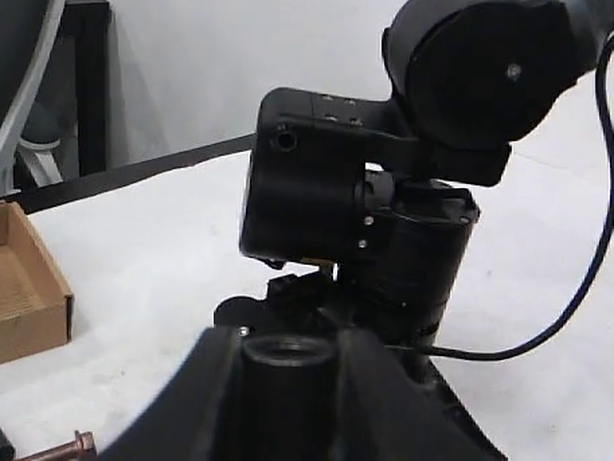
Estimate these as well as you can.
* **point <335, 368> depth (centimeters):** 10.9
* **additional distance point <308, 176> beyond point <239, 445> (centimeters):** 18.5
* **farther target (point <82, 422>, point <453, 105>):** point <82, 422>
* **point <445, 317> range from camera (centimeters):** 54.9
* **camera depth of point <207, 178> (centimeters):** 73.6
